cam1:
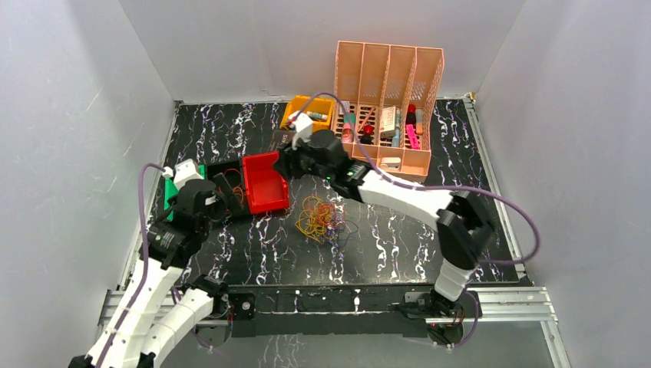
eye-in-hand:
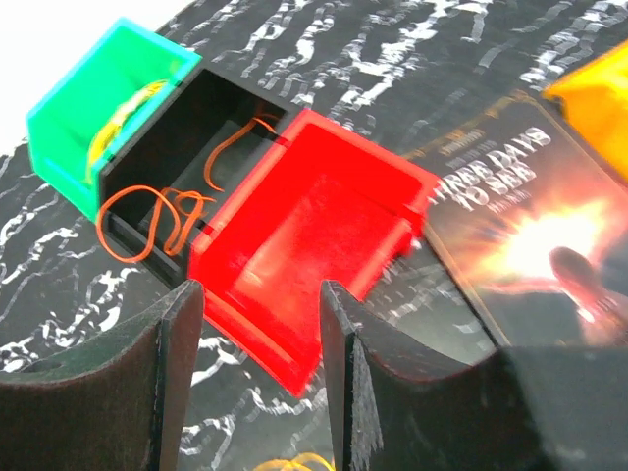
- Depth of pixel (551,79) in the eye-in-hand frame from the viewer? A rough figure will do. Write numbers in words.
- Forty-one centimetres
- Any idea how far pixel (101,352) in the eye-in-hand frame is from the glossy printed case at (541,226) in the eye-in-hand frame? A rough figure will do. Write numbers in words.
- Thirty-five centimetres
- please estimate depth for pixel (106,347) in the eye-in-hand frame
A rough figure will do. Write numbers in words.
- Eight centimetres
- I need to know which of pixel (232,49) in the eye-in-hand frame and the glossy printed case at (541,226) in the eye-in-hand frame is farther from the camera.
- Pixel (232,49) in the eye-in-hand frame
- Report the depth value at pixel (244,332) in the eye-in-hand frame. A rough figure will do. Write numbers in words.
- Thirty-two centimetres
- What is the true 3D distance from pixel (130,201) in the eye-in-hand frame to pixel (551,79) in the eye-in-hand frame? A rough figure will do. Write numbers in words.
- Forty-one centimetres
